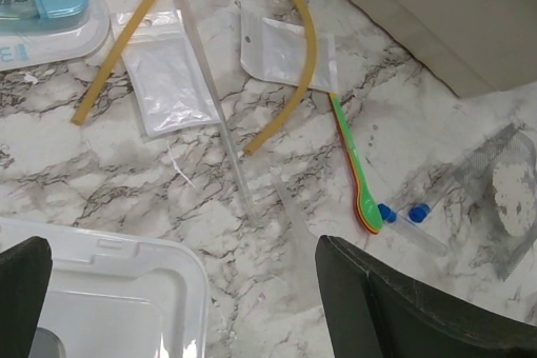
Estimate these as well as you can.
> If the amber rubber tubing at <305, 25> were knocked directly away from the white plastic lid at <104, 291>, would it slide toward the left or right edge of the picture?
right
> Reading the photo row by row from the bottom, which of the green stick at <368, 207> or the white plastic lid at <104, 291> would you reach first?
the white plastic lid
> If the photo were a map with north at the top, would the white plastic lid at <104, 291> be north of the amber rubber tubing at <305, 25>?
no
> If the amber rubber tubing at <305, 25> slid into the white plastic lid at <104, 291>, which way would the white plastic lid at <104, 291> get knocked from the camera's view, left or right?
left
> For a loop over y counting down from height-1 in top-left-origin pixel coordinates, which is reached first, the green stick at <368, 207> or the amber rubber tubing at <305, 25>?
the green stick
